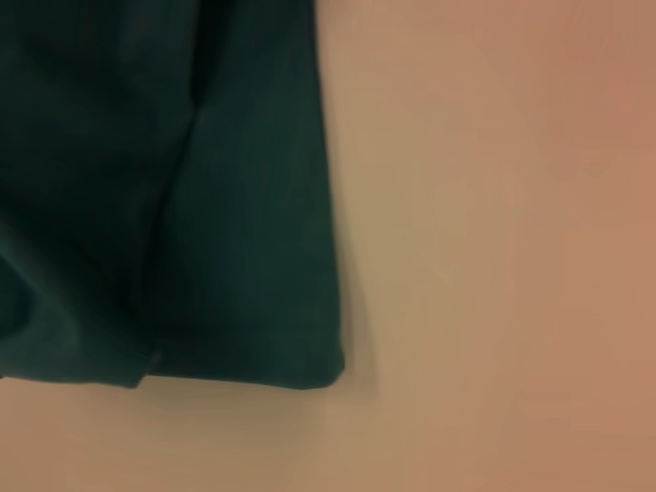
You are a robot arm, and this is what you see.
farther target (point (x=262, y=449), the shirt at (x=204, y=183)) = point (x=262, y=449)
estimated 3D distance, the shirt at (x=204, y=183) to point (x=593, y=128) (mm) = 126
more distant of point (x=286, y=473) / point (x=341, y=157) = point (x=286, y=473)
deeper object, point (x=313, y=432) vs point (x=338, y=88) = point (x=313, y=432)
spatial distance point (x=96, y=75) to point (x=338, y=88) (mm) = 80
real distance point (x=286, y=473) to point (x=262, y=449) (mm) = 13
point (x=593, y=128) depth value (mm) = 168
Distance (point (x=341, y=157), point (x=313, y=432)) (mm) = 109
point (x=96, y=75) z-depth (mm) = 206
